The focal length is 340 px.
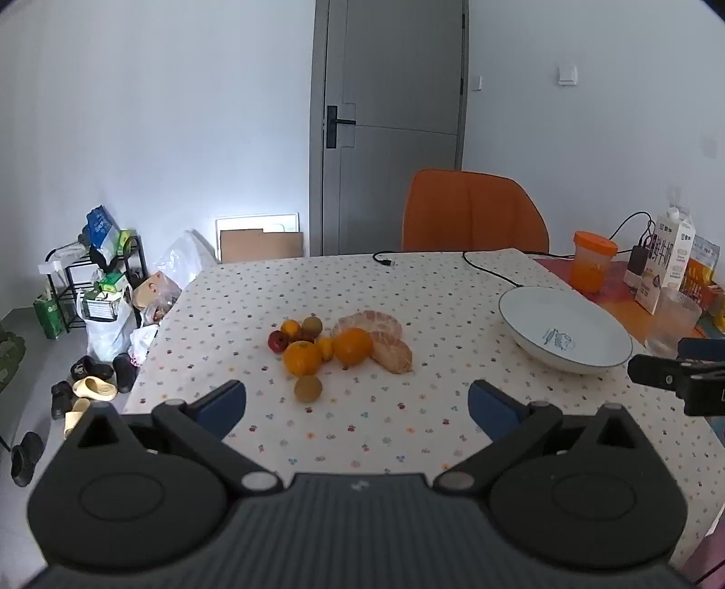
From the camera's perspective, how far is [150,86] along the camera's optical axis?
1.25 m

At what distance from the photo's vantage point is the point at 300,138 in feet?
5.25

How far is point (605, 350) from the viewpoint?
37.2 centimetres

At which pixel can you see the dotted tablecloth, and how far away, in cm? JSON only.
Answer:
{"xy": [408, 295], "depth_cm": 52.4}

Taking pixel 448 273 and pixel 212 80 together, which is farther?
pixel 212 80

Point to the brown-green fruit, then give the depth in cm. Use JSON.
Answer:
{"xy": [308, 388], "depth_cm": 31.0}

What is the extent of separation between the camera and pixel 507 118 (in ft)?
4.36

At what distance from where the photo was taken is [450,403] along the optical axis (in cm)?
31.7

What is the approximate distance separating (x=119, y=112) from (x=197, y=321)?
172.4 cm

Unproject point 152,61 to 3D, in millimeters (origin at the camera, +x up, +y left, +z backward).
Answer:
(1282, 1103, -1186)

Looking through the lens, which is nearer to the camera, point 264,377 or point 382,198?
point 264,377

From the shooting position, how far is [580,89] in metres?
0.85

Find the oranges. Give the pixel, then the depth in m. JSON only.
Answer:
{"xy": [302, 358], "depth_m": 0.336}

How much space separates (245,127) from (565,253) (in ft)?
5.29

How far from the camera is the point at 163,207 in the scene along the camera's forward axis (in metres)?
1.58

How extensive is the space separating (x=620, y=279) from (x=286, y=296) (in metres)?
0.79

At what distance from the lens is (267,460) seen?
9.88 inches

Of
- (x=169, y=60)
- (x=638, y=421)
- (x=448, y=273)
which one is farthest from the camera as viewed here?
(x=169, y=60)

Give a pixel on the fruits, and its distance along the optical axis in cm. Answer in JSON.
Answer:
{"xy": [335, 347], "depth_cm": 35.7}

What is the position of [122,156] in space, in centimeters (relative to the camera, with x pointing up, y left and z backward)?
(80.4, 130.2, -138.3)

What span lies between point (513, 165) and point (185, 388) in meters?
1.58
